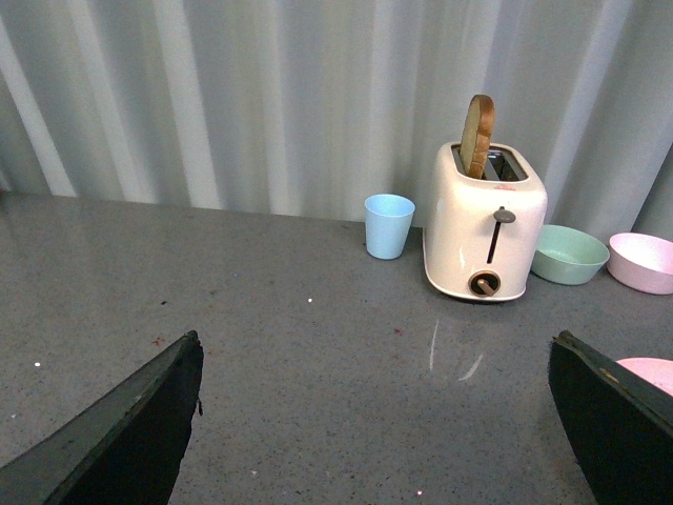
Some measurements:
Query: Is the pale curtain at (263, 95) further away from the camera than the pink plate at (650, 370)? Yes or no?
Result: Yes.
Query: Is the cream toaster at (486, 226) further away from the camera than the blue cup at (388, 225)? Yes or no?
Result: No.
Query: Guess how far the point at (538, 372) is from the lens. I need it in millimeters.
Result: 467 mm.
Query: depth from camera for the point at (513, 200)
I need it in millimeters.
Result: 482 mm.
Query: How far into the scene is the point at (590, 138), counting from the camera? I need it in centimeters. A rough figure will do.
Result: 66 cm.
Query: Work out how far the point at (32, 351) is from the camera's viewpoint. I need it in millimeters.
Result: 464 mm.
